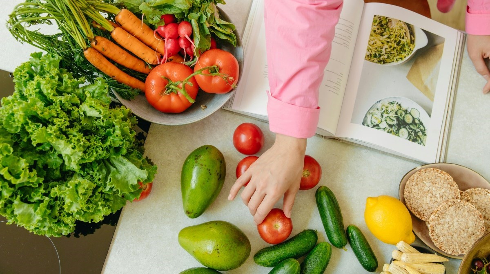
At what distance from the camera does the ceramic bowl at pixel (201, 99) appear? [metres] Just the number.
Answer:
0.738
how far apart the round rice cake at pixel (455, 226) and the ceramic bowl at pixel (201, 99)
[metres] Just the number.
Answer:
0.470
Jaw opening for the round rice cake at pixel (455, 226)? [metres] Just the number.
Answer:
0.089
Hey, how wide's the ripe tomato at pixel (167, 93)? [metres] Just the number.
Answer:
0.084
